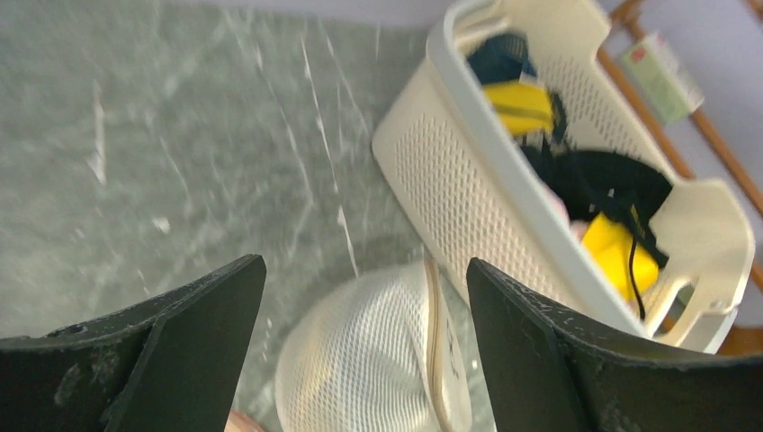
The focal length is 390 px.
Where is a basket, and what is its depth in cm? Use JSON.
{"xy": [459, 175], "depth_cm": 35.9}
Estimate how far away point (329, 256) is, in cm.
42.0
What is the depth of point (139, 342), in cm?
7.4
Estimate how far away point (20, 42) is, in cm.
36.2
